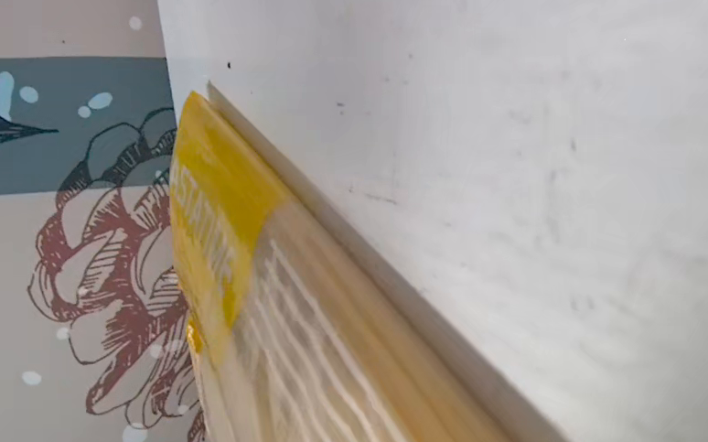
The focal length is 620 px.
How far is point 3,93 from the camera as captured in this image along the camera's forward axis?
1.658ft

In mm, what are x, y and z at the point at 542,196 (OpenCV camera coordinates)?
(25, -3, 80)

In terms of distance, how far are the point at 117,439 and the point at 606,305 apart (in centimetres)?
55.6

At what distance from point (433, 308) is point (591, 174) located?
0.177 feet

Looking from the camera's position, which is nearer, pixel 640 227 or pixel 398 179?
pixel 640 227

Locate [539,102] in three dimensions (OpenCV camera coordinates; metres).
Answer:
(0.024, -0.014, 0.079)

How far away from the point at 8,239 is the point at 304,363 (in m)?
0.438

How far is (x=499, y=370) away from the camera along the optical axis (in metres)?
0.097

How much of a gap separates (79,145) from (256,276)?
0.387 meters

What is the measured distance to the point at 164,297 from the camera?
0.552 metres

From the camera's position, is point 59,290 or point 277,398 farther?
point 59,290

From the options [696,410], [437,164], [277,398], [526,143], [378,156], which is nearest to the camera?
[696,410]

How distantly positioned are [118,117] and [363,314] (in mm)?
443

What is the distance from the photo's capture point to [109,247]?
53.6 cm

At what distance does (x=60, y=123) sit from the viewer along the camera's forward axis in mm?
518

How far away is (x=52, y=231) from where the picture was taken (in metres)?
0.524

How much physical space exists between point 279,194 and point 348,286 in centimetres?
5.7

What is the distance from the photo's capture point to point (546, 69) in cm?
7.7

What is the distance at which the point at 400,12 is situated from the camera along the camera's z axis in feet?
0.379

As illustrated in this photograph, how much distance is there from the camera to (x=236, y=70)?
265 millimetres

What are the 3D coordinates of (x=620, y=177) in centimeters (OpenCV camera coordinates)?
(3.0, -0.5, 6.6)

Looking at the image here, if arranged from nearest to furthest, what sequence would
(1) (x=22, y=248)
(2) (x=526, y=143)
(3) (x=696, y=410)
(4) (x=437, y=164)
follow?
(3) (x=696, y=410), (2) (x=526, y=143), (4) (x=437, y=164), (1) (x=22, y=248)

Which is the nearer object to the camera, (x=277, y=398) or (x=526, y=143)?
(x=526, y=143)
